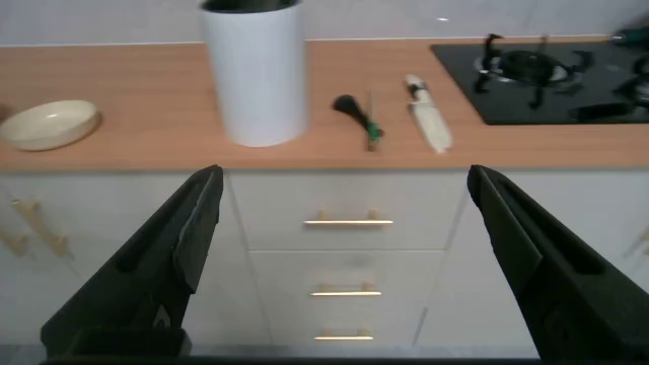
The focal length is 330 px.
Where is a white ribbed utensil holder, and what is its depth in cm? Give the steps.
Location: (257, 69)
Opposite edges: (214, 75), (305, 66)
Size in the image = sqrt((305 - 214)^2 + (75 - 66)^2) = 91 px
True size: about 12.8 cm
Depth = focal length * true size / size in the image = 330 * 12.8 / 91 = 46.4 cm
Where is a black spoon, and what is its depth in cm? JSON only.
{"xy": [354, 113], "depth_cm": 56.6}
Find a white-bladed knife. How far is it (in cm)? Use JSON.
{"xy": [428, 113], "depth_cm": 56.1}
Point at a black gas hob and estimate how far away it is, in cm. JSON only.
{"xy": [549, 75], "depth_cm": 67.2}
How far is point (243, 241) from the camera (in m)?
0.625
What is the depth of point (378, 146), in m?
0.508
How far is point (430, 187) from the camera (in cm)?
52.8
